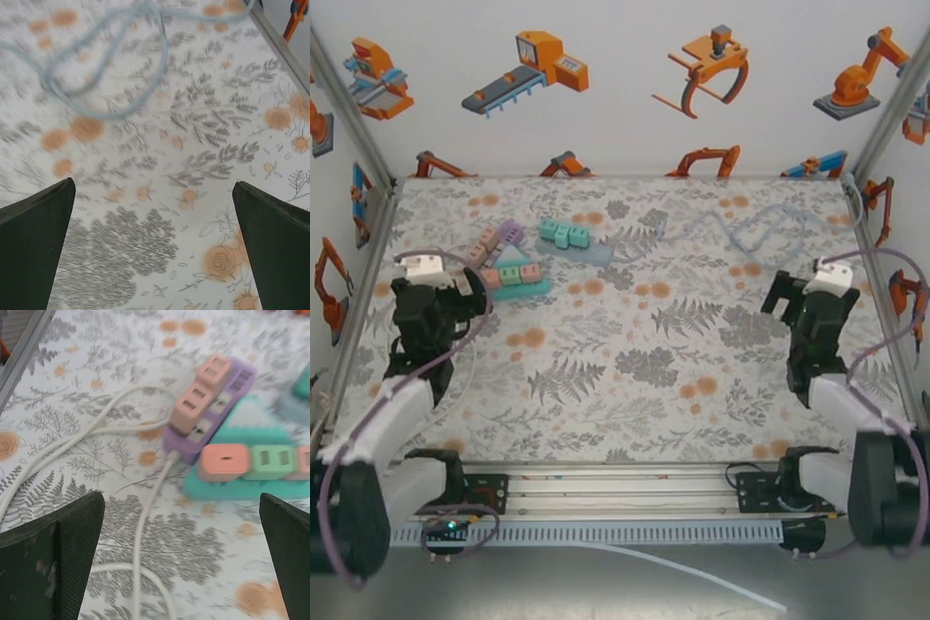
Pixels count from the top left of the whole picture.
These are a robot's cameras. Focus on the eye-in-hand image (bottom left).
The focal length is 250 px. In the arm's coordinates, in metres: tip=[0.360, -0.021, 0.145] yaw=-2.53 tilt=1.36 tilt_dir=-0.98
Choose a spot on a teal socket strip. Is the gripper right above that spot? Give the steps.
Teal socket strip: at (245, 487)
Spot straight below the gripper: (171, 542)
Offset right in the picture ~ 0.075 m
Offset up in the picture ~ 0.051 m
Picture right, in the arm's axes = (cos(yaw), sin(yaw)) = (cos(-2.53), sin(-2.53)) = (-0.819, -0.574)
Picture up, in the arm's axes = (-sin(yaw), cos(yaw)) = (0.574, -0.819)
Move = offset right * picture right + offset up * picture up = 0.075 * (-0.819, -0.574) + 0.051 * (0.574, -0.819) = (-0.032, -0.085) m
New position = tip + move = (0.360, -0.021) + (-0.032, -0.085) = (0.328, -0.106) m
Length of the move = sqrt((-0.032)**2 + (-0.085)**2) = 0.091 m
Lined up (within 0.02 m)? 0.091 >= 0.02, so no
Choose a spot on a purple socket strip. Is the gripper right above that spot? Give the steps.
Purple socket strip: at (229, 390)
Spot straight below the gripper: (171, 542)
Offset right in the picture ~ 0.067 m
Offset up in the picture ~ 0.181 m
Picture right, in the arm's axes = (cos(yaw), sin(yaw)) = (cos(-2.53), sin(-2.53)) = (-0.819, -0.574)
Picture up, in the arm's axes = (-sin(yaw), cos(yaw)) = (0.574, -0.819)
Move = offset right * picture right + offset up * picture up = 0.067 * (-0.819, -0.574) + 0.181 * (0.574, -0.819) = (0.049, -0.187) m
New position = tip + move = (0.360, -0.021) + (0.049, -0.187) = (0.409, -0.208) m
Length of the move = sqrt(0.049**2 + (-0.187)**2) = 0.193 m
Lined up (within 0.02 m)? 0.193 >= 0.02, so no
